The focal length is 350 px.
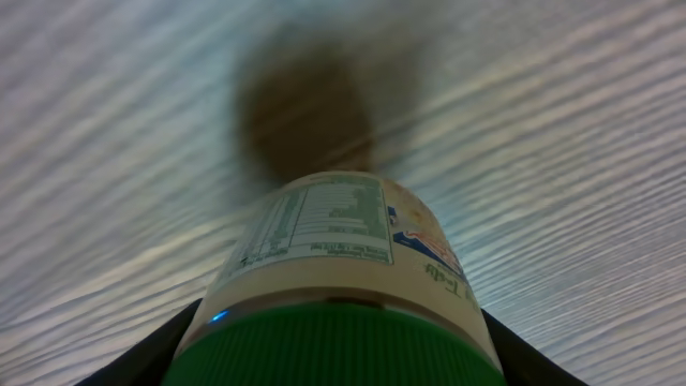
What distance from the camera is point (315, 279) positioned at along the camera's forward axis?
0.062 metres

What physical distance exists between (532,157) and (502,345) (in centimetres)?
10.6

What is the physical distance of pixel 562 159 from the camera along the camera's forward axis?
0.151m

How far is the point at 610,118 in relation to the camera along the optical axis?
0.144 m

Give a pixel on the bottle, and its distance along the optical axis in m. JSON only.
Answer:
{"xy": [327, 249], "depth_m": 0.069}

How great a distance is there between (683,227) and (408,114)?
0.502 feet

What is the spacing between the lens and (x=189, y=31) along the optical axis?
0.122 metres

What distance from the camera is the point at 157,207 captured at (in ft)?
0.487

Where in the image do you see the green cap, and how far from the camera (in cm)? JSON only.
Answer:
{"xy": [333, 342], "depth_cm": 5.3}

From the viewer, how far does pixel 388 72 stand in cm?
13.2

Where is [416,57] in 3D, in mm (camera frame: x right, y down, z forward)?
(29, -50, 130)

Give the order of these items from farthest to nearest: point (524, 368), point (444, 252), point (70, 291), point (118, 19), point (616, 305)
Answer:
point (616, 305)
point (70, 291)
point (118, 19)
point (444, 252)
point (524, 368)

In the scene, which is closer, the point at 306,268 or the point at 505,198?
the point at 306,268

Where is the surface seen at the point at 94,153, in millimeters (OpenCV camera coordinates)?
(-98, -15, 137)

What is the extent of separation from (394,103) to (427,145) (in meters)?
0.023

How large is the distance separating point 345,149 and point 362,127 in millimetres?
12

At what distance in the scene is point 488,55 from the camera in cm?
13.1

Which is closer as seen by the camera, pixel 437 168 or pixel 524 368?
pixel 524 368

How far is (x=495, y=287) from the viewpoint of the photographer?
178mm
